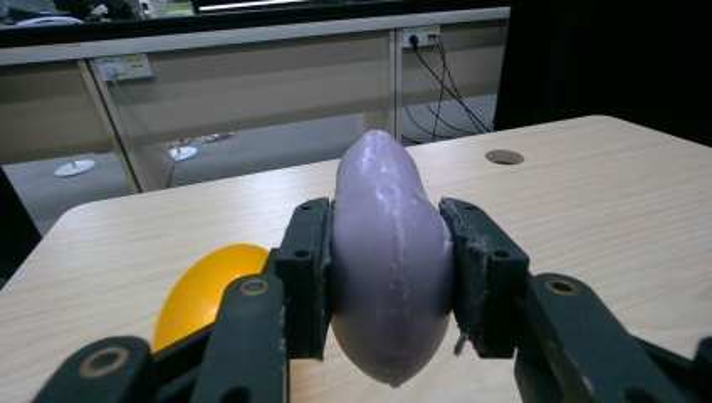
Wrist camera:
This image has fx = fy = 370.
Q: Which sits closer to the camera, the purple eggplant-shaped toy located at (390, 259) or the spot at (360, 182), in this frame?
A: The purple eggplant-shaped toy located at (390, 259) is in front.
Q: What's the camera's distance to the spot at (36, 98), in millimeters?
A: Roughly 1499 mm.
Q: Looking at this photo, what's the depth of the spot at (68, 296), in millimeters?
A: 307 mm or so.
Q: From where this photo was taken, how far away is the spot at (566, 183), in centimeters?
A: It's roughly 42.6 cm from the lens.
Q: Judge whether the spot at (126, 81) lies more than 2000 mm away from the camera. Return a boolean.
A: False
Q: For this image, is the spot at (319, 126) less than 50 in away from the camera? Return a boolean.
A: False
